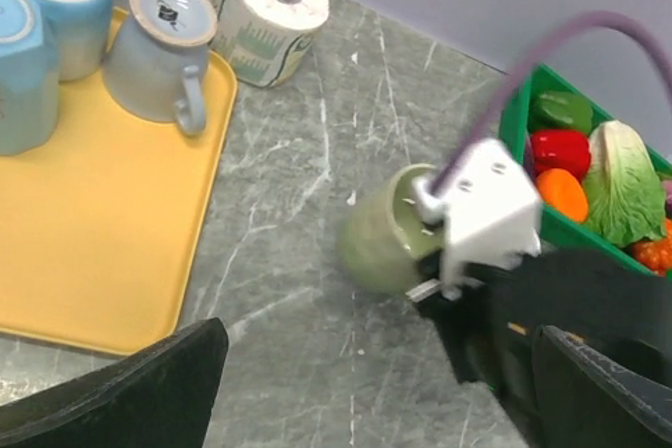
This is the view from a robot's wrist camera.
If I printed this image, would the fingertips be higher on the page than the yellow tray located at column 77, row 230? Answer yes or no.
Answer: no
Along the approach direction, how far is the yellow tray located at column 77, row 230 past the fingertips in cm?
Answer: 20.8 centimetres
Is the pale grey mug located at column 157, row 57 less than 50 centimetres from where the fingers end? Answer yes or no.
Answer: yes
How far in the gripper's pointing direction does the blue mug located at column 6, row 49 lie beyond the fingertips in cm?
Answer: 23.2 centimetres
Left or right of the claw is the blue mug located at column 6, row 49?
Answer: left
